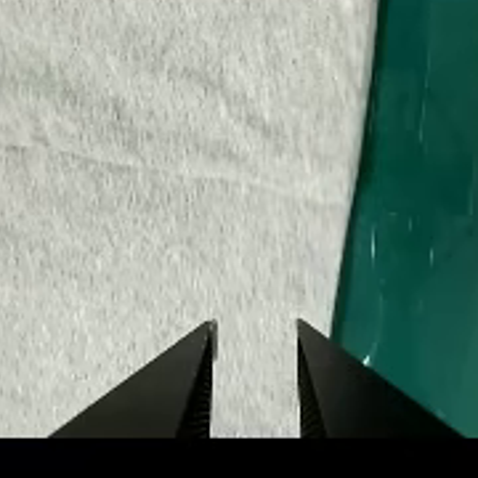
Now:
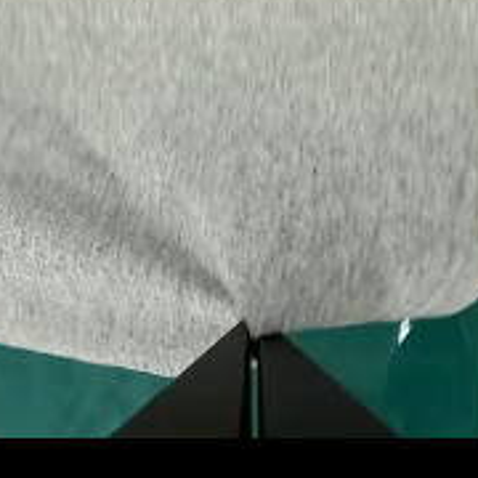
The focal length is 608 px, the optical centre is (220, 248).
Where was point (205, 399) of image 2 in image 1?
on the gripper
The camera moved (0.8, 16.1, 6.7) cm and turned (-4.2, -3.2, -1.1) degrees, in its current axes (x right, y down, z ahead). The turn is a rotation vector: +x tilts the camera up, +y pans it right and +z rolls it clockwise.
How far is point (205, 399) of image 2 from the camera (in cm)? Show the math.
Match in image 1: it moves with the camera, so can't triangulate
Estimated depth ≈ 11.8 cm
